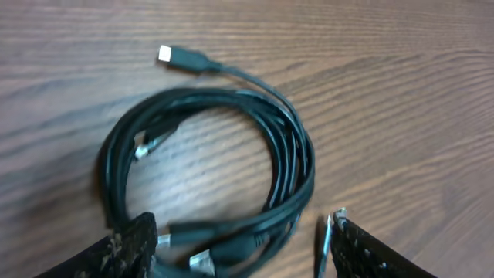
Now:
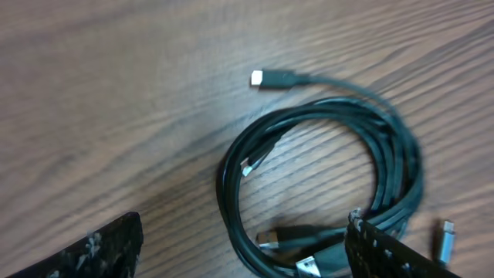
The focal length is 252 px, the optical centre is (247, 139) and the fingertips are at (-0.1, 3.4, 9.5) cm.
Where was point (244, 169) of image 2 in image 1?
[138, 148]
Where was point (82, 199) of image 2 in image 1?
out of view
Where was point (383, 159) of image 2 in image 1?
[282, 156]
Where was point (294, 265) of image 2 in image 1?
[187, 264]
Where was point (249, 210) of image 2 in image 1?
[138, 201]
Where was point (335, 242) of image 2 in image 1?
[234, 237]
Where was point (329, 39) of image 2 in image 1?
[242, 37]
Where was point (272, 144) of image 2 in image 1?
[175, 124]
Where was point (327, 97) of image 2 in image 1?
[237, 89]
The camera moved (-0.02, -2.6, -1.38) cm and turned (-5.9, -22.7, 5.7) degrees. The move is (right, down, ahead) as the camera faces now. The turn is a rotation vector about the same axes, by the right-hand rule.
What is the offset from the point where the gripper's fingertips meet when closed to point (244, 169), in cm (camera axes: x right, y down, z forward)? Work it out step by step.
Same point in image 1: (138, 148)
Lens distortion: small
With the camera's turn undone = (138, 148) rotated by (5.9, 22.7, -5.7) degrees = (244, 127)
Parallax in y = 127 − 169 = -42 px
Pixels from centre = 127 − 139 = -12 px
Depth = (focal length × move down − pixels from centre × move ahead) / parallax = (252 × (-2.6) − (-12) × (-1.38)) / (-42) = (-655.2 − 16.56) / (-42) = -671.76 / (-42) = 16.0 cm
Right of the camera = (x − centre x) × depth / focal length = (244 − 247) × 16.0 / 252 = -0.2 cm
Down from the camera = (y − centre y) × depth / focal length = (169 − 139) × 16.0 / 252 = 1.9 cm
From the fingertips = (right, down, depth) − fingertips = (-0.2, 1.9, 16.0) − (-0.1, 3.4, 9.5) = (-0.1, -1.5, 6.5) cm
Between the fingers? no
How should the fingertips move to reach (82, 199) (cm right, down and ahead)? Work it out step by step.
Same point in image 1: out of view, so can't triangulate
Estimated depth ≈ 17.1 cm
Right of the camera ≈ -11.4 cm
Down from the camera ≈ 4.1 cm
From the fingertips = (right, down, depth) − fingertips = (-11.4, 4.1, 17.1) − (-0.1, 3.4, 9.5) = (-11.3, 0.7, 7.6) cm
Between the fingers? no
